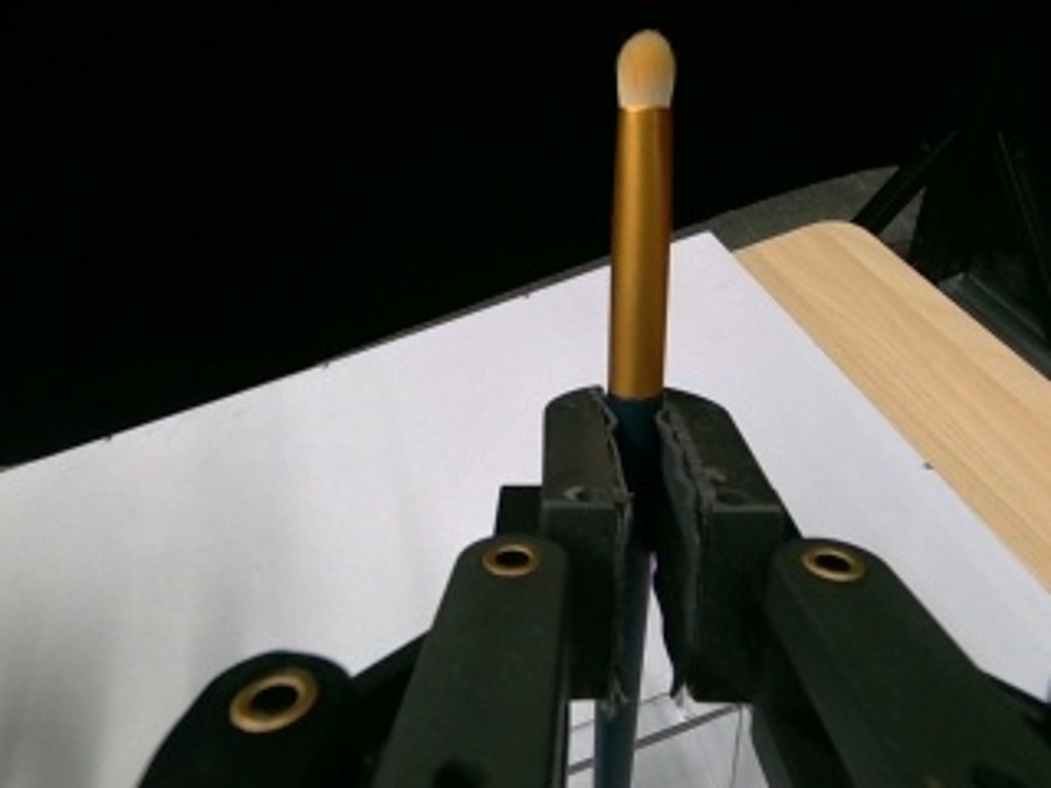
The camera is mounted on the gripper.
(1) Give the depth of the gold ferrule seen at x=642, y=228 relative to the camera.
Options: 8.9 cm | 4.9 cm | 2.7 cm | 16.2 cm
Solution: 8.9 cm
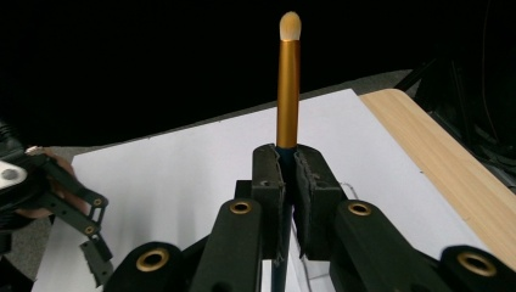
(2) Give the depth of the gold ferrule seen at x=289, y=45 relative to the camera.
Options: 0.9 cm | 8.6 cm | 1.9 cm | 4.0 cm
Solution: 8.6 cm
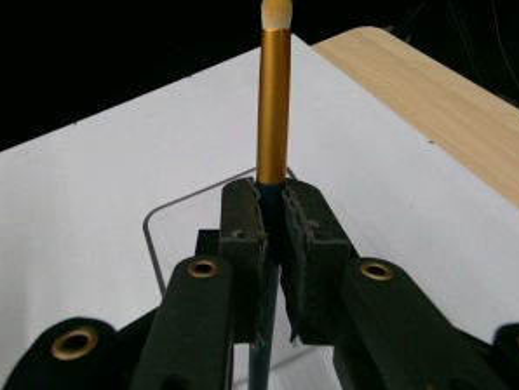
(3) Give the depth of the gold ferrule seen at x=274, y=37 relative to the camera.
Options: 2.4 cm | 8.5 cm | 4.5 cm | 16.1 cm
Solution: 8.5 cm
